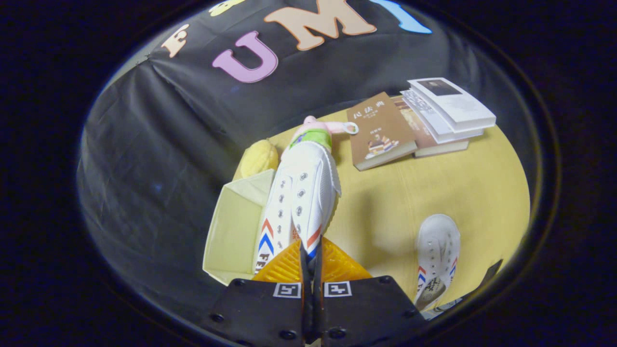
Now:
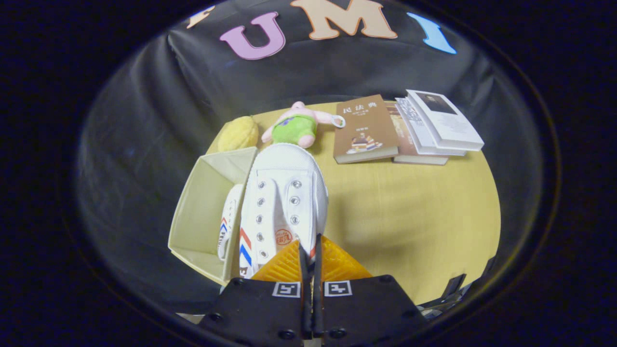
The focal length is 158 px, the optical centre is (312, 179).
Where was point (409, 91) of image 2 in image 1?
[410, 82]
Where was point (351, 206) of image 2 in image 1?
[377, 210]
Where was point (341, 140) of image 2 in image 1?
[358, 147]
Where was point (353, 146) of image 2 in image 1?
[370, 150]
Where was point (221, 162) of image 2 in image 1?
[245, 188]
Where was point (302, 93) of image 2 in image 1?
[312, 107]
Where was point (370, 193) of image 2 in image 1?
[398, 195]
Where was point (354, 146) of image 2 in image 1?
[371, 149]
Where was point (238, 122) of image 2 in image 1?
[256, 146]
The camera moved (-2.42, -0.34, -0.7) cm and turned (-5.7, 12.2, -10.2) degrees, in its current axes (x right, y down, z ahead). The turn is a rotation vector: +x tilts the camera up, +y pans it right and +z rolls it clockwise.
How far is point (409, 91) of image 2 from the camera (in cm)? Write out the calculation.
In image 1: (410, 82)
Lens distortion: too large to triangulate
Depth by eye ≈ 39.2 cm
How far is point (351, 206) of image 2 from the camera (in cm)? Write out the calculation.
In image 1: (377, 210)
Lens distortion: too large to triangulate
Depth by eye ≈ 36.9 cm
